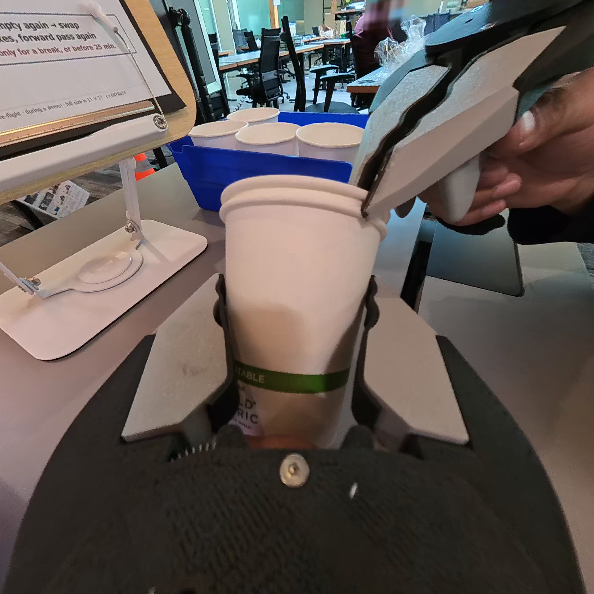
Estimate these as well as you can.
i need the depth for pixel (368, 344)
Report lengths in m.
0.085 m

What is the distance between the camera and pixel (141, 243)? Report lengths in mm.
366 mm

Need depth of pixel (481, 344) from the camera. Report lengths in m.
0.223 m

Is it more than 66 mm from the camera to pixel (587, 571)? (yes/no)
yes

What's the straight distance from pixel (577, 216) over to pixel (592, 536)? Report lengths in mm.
211 mm

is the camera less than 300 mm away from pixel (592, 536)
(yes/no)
yes

